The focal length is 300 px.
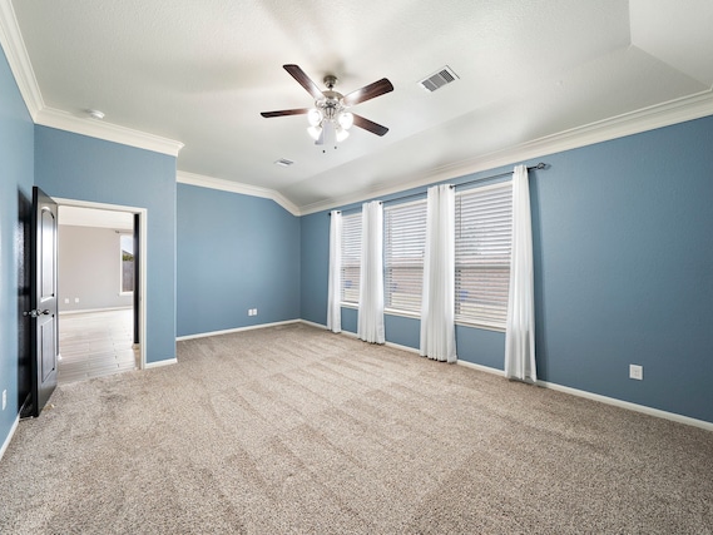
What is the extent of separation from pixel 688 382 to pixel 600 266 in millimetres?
1098

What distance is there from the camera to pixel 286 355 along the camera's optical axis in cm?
422

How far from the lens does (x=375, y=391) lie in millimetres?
3071

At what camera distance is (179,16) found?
1.84 m

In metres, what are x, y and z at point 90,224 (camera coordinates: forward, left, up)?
(8.00, 7.51, 1.20)

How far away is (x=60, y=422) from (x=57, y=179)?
2464mm

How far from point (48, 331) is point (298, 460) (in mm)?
2805

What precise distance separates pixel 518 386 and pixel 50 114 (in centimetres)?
567

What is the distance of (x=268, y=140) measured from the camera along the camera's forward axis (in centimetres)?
364

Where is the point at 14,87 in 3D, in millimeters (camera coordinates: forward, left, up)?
(2210, 2704, 1423)

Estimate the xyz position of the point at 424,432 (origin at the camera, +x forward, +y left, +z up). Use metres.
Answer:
(2.34, -0.52, -1.29)

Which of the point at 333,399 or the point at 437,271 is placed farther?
the point at 437,271

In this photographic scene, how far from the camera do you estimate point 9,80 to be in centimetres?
209

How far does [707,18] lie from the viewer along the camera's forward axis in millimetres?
1787

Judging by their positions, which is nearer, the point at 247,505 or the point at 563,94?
the point at 247,505

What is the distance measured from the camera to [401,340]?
4.68 meters

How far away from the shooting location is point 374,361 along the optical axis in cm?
403

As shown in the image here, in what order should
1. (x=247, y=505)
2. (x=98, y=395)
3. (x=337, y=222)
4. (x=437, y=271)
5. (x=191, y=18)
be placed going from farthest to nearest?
(x=337, y=222)
(x=437, y=271)
(x=98, y=395)
(x=191, y=18)
(x=247, y=505)

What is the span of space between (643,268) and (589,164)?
1.09m

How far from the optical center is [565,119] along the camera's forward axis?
2.90m

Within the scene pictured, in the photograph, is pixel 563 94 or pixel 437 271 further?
pixel 437 271

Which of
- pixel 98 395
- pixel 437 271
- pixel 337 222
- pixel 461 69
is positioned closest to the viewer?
pixel 461 69

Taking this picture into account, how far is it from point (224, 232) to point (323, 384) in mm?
3546
